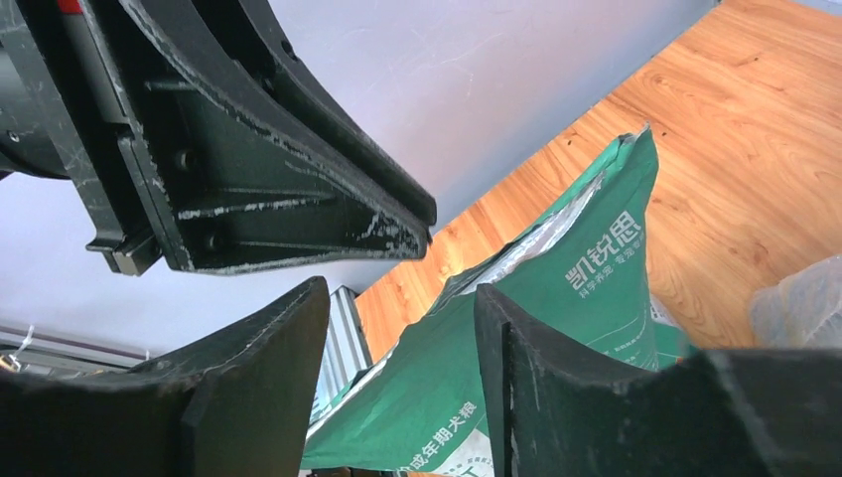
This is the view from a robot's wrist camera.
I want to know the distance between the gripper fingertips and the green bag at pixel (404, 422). 0.092 m.
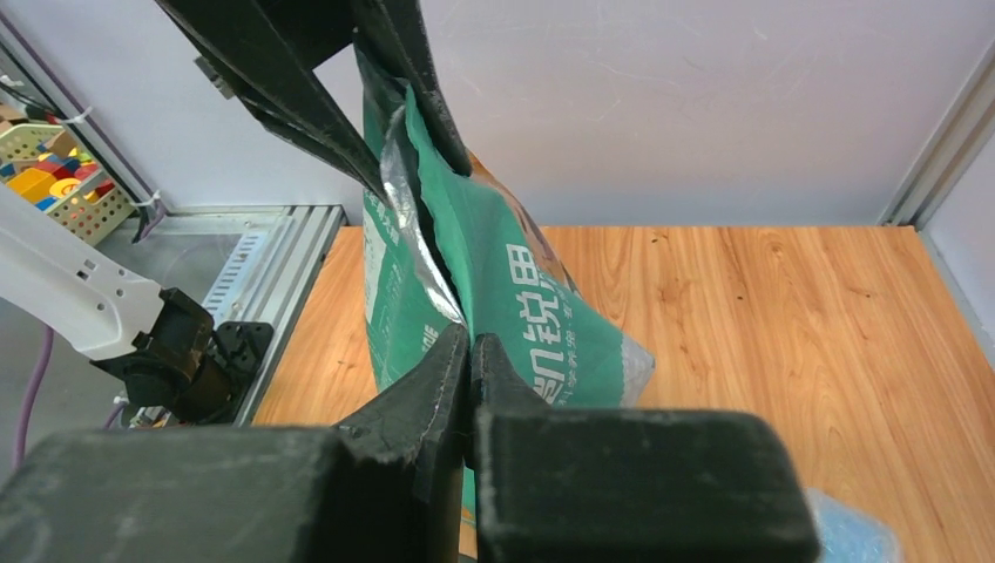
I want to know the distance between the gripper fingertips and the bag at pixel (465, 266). 0.024 m.
